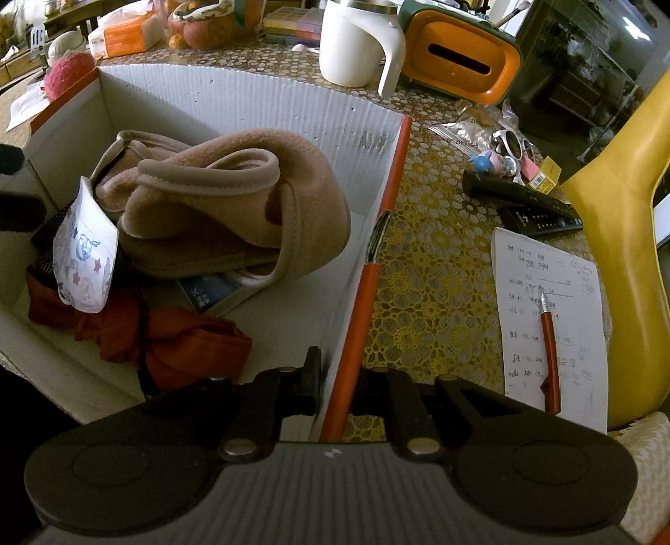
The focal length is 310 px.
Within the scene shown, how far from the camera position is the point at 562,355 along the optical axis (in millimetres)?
247

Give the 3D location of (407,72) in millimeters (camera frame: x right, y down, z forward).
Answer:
(114, -308, 387)

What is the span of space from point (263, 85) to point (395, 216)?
16.3 cm

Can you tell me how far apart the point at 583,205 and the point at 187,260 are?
85.8 cm

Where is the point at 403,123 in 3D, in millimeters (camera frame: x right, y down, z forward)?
(41, -88, 160)

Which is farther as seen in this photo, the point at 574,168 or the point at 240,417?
the point at 574,168

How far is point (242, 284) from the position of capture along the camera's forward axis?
0.192 m

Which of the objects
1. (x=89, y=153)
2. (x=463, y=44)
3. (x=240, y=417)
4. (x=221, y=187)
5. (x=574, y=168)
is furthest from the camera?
(x=574, y=168)

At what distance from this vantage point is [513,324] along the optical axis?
25.1 cm

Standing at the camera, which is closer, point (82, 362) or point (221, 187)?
point (221, 187)

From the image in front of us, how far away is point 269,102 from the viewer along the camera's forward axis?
0.629 feet

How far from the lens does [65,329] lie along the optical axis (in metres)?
0.163

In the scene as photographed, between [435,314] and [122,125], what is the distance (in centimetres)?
33.3

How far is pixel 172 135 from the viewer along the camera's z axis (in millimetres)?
226

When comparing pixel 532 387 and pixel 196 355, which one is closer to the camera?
pixel 196 355

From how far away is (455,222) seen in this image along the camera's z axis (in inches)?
11.53

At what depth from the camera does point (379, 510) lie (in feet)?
0.127

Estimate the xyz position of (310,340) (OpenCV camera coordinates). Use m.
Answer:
(-0.014, 0.040, 0.206)

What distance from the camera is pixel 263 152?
139 mm

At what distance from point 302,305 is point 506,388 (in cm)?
18.2

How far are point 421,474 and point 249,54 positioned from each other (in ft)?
1.825

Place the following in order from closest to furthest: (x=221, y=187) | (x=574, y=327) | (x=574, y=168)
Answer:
(x=221, y=187) < (x=574, y=327) < (x=574, y=168)

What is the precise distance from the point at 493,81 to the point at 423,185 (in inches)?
10.59
